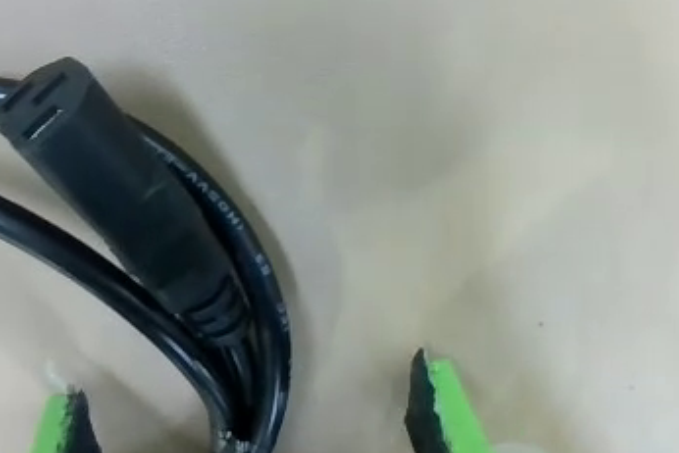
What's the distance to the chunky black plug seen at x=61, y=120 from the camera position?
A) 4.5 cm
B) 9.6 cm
B
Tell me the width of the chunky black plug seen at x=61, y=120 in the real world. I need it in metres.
0.014 m
